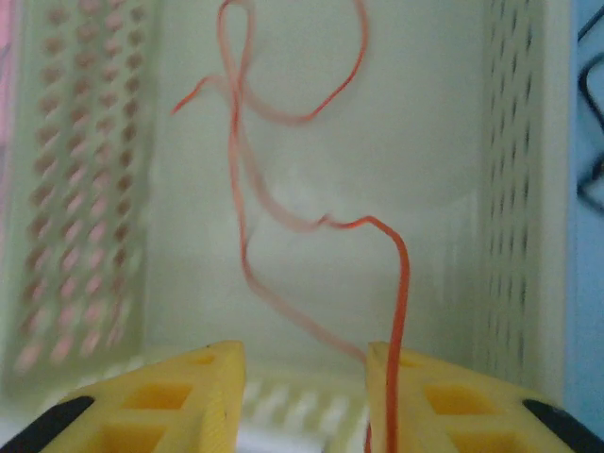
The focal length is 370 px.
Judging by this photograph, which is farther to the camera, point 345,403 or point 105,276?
point 105,276

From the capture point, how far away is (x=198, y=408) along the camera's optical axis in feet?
0.202

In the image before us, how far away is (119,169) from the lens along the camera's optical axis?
217mm

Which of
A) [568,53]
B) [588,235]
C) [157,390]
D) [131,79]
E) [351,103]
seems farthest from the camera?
[131,79]

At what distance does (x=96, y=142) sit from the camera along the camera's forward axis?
204 millimetres

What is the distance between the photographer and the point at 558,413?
60 mm

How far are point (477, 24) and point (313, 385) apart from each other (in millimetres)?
195

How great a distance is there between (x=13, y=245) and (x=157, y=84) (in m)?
0.129

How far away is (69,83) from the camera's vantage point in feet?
0.621

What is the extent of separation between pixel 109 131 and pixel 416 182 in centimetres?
17.2

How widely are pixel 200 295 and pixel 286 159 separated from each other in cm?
9.4

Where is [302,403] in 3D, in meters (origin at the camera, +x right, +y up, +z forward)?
(0.001, -0.085, 0.178)

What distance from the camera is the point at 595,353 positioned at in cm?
15.4

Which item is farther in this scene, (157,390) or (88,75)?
(88,75)

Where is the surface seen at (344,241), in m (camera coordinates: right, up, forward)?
(0.023, -0.007, 0.191)

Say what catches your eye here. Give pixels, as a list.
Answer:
- loose red-orange cable (236, 179)

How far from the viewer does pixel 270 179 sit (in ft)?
0.681

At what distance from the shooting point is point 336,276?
19.1 centimetres
